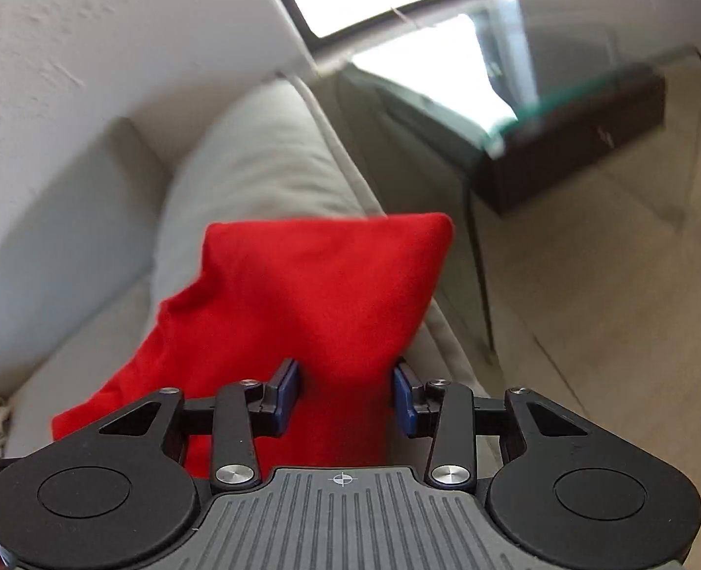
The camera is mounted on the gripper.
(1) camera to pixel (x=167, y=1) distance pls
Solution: 447 mm
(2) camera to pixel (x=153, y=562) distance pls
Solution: 36 mm
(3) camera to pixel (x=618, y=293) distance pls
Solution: 584 mm
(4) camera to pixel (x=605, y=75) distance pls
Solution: 358 mm
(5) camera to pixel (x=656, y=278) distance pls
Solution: 557 mm
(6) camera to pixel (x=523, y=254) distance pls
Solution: 734 mm
